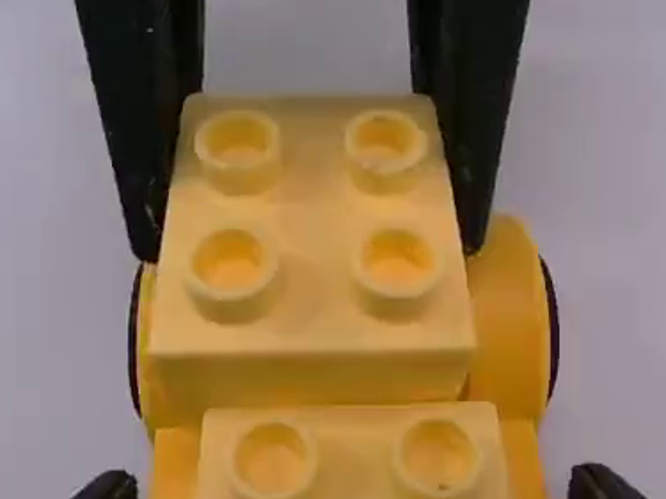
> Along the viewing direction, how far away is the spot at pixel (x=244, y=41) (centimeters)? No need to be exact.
19 centimeters
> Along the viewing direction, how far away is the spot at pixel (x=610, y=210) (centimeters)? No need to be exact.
15 centimeters
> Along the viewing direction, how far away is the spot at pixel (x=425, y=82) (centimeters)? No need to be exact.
10 centimeters
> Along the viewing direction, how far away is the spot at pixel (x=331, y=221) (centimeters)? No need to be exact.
8 centimeters
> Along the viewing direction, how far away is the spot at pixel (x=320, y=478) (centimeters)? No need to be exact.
7 centimeters
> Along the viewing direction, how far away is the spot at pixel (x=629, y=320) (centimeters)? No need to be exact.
13 centimeters
